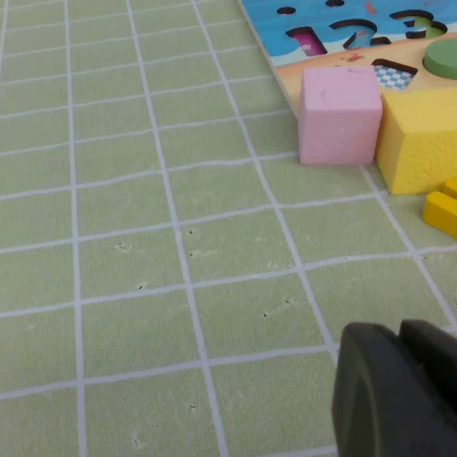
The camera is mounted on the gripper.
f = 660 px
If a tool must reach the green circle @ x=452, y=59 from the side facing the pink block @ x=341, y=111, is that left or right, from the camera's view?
left
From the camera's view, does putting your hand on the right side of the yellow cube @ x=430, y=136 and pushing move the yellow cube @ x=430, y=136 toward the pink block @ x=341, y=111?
yes
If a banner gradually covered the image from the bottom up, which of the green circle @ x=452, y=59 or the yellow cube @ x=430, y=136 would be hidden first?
the yellow cube
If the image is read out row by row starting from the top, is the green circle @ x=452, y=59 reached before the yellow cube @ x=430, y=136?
yes
